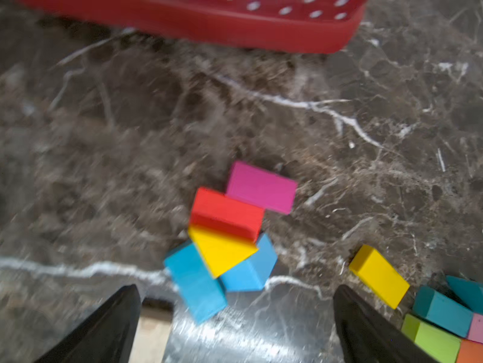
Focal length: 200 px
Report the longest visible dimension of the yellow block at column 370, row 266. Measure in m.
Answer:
Around 0.062 meters
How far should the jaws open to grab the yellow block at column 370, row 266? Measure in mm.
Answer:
Around 31 millimeters
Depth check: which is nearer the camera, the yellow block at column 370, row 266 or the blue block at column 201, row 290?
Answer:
The blue block
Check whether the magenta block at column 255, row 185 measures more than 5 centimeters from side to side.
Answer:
Nope
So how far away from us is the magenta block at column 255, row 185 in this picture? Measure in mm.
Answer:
Around 175 millimeters
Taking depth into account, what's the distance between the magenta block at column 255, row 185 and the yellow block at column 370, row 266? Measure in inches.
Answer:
Around 5.5 inches
